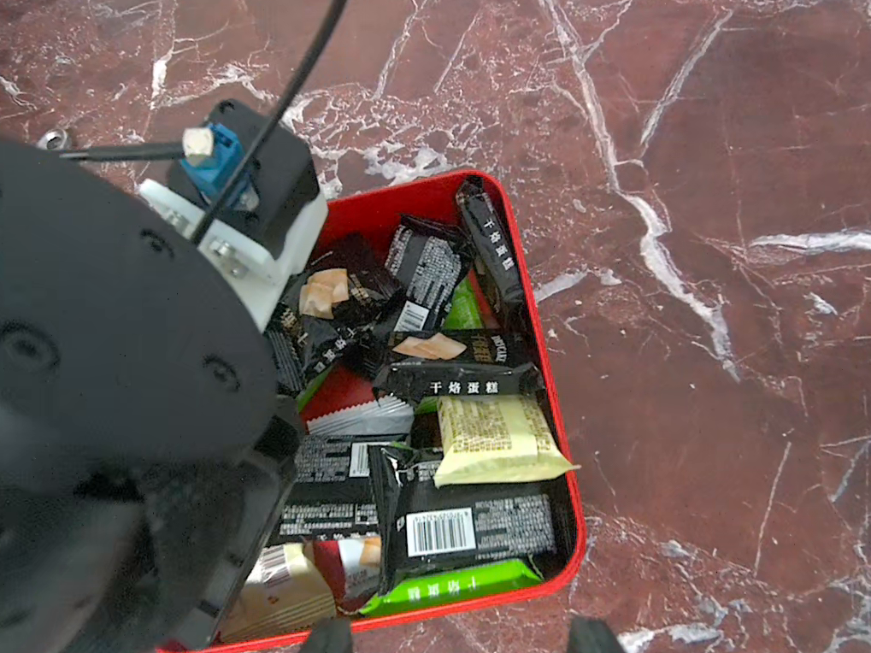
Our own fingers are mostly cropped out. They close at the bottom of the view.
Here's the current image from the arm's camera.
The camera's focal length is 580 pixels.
my fingertips and the black packet @ <466, 525>, less than 0.06 metres apart?

no

my fingertips and the storage box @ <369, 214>, less than 0.3 metres apart?

yes

